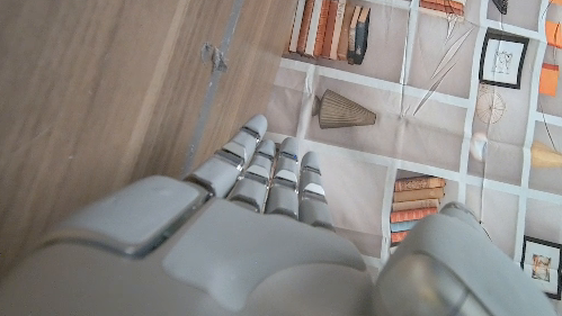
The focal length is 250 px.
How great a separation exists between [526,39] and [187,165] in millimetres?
710

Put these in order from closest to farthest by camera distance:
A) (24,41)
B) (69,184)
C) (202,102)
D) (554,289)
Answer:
(24,41) < (69,184) < (202,102) < (554,289)

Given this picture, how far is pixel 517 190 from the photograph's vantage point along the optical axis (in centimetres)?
47.0

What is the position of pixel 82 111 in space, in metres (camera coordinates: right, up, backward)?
(-0.091, 0.020, -0.131)

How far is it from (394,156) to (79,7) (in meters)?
0.501

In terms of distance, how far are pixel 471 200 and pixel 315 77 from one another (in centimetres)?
40.8

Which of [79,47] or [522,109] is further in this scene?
[522,109]

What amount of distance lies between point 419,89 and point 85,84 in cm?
54.4

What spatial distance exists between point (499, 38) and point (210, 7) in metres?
0.613

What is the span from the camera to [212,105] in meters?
0.264

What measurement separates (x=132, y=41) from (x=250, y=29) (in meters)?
0.191

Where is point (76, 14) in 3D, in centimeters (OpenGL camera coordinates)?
(-8.3, 5.5, -11.5)

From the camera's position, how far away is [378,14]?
51.2 centimetres

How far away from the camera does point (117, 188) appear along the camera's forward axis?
16.8cm

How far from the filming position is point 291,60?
0.519 m

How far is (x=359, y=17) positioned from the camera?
20.28 inches

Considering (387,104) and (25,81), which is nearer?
(25,81)

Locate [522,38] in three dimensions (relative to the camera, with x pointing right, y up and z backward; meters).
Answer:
(0.531, 0.244, -0.477)

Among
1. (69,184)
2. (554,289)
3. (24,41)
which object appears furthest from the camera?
(554,289)

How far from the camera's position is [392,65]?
0.505 meters

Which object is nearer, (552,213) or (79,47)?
(79,47)

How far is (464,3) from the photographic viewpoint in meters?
0.493

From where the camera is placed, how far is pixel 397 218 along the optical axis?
0.491 meters
